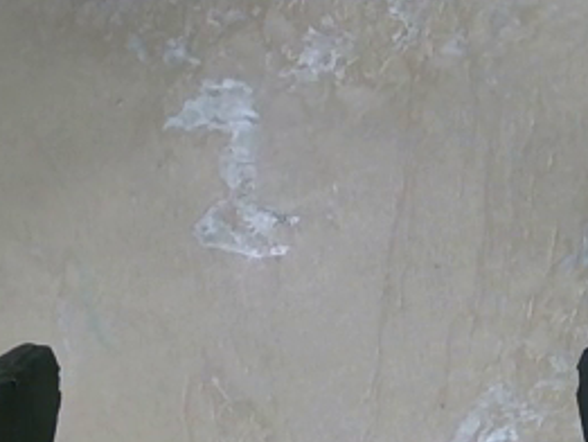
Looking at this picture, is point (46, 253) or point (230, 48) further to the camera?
point (46, 253)

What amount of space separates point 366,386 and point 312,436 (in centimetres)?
2.7

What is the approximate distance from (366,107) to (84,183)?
0.10 meters

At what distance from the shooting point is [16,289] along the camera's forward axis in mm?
327

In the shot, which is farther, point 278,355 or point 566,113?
point 278,355

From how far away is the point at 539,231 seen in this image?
0.846ft

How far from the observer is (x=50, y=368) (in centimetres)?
14.9

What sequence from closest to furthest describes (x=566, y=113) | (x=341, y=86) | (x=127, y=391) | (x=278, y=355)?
1. (x=566, y=113)
2. (x=341, y=86)
3. (x=278, y=355)
4. (x=127, y=391)

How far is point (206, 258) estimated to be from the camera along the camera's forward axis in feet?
0.98

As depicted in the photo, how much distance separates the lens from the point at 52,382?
14.9cm

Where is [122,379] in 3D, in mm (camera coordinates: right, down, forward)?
(-61, 57, 317)

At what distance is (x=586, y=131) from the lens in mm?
249

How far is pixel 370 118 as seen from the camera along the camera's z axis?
10.66 inches

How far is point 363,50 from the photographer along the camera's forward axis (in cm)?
26.8

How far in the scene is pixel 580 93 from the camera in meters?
0.25

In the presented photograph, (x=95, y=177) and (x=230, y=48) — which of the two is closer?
(x=230, y=48)

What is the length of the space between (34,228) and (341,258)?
0.12m

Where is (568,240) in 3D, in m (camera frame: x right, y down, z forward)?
(0.080, 0.006, 0.255)

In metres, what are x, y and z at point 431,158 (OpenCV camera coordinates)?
(0.041, -0.018, 0.266)

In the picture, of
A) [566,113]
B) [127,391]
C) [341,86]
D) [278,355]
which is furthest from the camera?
[127,391]

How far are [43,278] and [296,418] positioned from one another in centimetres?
10.5

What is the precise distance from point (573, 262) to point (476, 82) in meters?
0.06

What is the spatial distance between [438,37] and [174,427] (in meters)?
0.16
